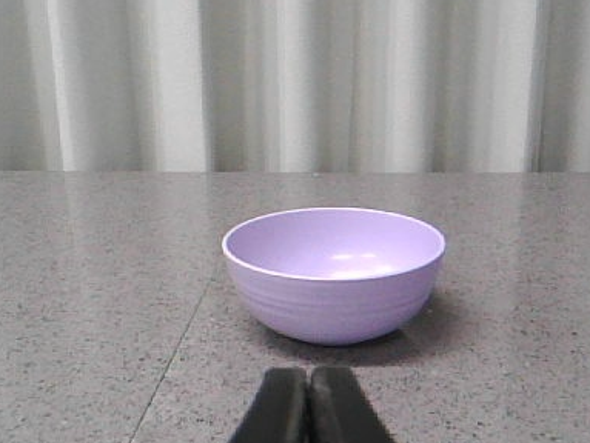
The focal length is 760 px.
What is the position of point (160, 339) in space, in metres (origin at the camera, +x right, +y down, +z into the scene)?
(-0.082, 0.072, 0.468)

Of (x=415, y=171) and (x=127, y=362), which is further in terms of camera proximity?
(x=415, y=171)

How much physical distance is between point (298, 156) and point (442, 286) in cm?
37.7

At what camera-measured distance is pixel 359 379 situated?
414 millimetres

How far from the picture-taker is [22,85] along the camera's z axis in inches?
36.13

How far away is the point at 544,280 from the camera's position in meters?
0.546

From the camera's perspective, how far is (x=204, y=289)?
0.541 meters

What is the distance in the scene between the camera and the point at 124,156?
92.6 cm

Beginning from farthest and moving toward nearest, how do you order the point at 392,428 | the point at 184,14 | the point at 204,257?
the point at 184,14, the point at 204,257, the point at 392,428

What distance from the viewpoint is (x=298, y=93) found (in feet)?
2.816

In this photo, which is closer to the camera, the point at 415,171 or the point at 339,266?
the point at 339,266

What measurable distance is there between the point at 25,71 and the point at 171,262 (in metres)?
0.436

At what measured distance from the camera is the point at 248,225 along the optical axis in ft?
1.625

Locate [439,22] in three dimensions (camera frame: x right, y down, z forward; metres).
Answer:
(0.159, -0.219, 0.847)

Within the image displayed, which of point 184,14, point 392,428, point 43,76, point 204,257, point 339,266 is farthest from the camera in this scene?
point 43,76

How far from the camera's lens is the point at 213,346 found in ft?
1.492

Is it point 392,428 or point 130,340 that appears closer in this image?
point 392,428

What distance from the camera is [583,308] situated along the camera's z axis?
50.1 cm

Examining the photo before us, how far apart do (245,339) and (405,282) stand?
0.111 meters

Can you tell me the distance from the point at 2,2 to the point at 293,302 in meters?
0.645

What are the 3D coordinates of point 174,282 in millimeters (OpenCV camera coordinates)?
(-87, 44, 556)

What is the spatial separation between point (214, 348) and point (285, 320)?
0.182 ft

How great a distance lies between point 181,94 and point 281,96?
0.370ft
